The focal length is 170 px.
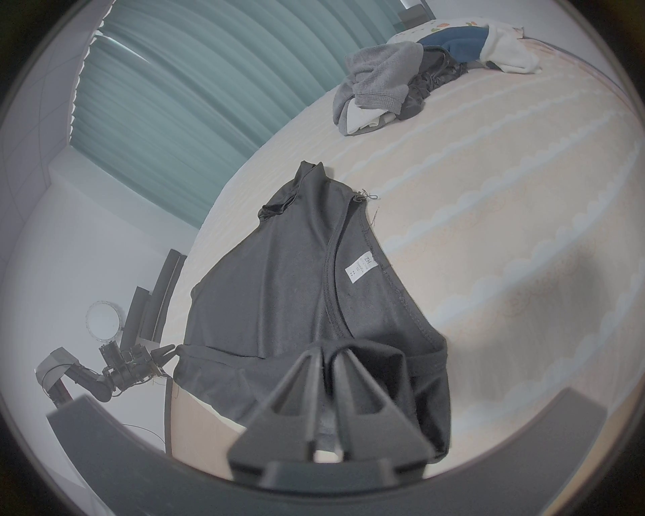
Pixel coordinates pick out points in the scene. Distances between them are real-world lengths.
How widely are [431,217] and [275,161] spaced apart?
626 mm

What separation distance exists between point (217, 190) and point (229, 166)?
40.2 centimetres

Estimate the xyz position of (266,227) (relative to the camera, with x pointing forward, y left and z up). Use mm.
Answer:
(332, 109, 61)

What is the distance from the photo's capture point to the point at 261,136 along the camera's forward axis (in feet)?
4.341

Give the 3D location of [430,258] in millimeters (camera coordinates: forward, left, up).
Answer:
(133, -91, 0)

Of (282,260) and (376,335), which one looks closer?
(376,335)

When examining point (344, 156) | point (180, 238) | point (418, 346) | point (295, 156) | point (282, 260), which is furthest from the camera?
point (180, 238)

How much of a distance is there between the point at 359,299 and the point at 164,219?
9.366ft

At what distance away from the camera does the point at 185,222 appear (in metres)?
2.185

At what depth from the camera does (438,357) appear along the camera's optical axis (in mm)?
89

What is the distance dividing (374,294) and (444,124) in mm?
258

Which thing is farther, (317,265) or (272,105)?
(272,105)

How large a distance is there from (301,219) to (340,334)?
0.175 meters

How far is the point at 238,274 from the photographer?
0.331 metres

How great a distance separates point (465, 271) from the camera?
109mm

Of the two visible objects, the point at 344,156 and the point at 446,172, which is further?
the point at 344,156

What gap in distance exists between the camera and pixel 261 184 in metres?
0.555

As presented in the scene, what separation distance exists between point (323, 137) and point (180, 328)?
77.8 cm

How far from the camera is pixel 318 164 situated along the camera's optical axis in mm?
272

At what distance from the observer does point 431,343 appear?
0.104 meters

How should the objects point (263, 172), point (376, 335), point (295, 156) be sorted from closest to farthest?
point (376, 335) < point (295, 156) < point (263, 172)

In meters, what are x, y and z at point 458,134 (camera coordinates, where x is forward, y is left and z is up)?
(0.155, -0.173, 0.157)

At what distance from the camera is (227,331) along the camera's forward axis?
26.7cm
